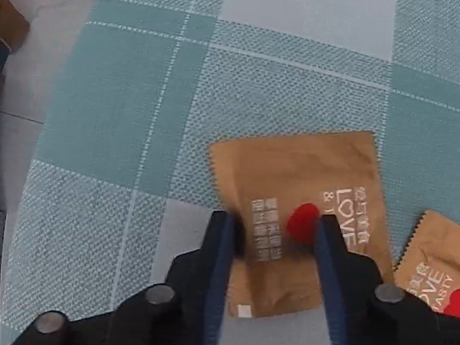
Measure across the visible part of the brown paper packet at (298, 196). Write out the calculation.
Actual size ≈ 6.3 cm
Endpoints: (291, 134), (313, 308)
Apparent size = √((313 - 291)² + (308 - 134)²) = 175 px
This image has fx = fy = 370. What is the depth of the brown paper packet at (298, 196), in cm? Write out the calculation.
Depth = focal length × actual size / apparent size = 370 × 6.3 / 175 = 13.3 cm
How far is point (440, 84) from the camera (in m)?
0.148
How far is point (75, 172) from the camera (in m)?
0.124
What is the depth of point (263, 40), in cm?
14.4
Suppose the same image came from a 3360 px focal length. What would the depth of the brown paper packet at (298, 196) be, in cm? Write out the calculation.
Depth = focal length × actual size / apparent size = 3360 × 6.3 / 175 = 121.0 cm
